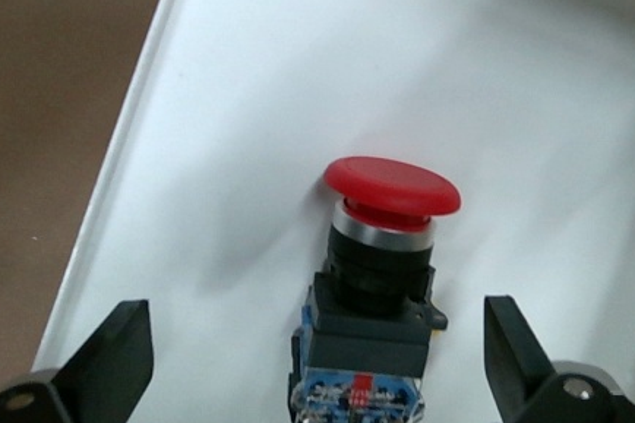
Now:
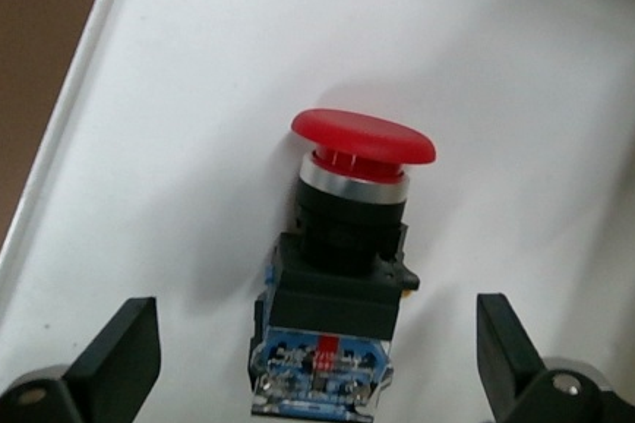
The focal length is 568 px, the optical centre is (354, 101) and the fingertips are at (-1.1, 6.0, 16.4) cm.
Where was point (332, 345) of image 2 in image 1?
[366, 383]
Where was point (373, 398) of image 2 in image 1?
out of view
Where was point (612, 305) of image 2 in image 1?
out of view
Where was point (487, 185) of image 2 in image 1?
[511, 219]
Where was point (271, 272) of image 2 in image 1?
[307, 314]
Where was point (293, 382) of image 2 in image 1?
[330, 418]
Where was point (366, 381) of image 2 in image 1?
[399, 415]
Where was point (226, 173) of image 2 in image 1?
[262, 217]
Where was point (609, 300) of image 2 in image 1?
[634, 322]
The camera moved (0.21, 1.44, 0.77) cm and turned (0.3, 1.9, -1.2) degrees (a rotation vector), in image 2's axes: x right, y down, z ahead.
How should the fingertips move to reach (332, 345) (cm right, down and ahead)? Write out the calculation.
In image 1: (366, 383)
Lens distortion: small
With the camera's turn undone = (366, 383) rotated by (-0.3, -1.9, 1.2) degrees = (341, 387)
Disparity in y = 387 - 345 = 42 px
Pixels from centre = 387 - 101 = 286 px
Depth = (focal length * move down - pixels from centre * move ahead) / disparity = (568 * 1.44 - 286 * 0.77) / 42 = (817.92 - 220.22) / 42 = 597.7 / 42 = 14.2 cm
Right of the camera = (x - centre x) * depth / focal length = (332 - 354) * 14.2 / 568 = -0.5 cm
Down from the camera = (y - centre y) * depth / focal length = (345 - 101) * 14.2 / 568 = 6.1 cm
Offset = (right, down, depth) - fingertips = (-0.5, 6.1, 14.2) - (-1.1, 6.0, 16.4) = (0.6, 0.1, -2.2) cm
Between the fingers? yes
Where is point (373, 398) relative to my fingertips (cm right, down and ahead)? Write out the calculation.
In image 1: out of view, so can't triangulate
Depth ≈ 14.9 cm
Right of the camera = (x - centre x) * depth / focal length = (373 - 354) * 14.9 / 568 = 0.5 cm
Down from the camera = (y - centre y) * depth / focal length = (398 - 101) * 14.9 / 568 = 7.8 cm
Offset = (right, down, depth) - fingertips = (0.5, 7.8, 14.9) - (-1.1, 6.0, 16.4) = (1.6, 1.8, -1.5) cm
Between the fingers? maybe
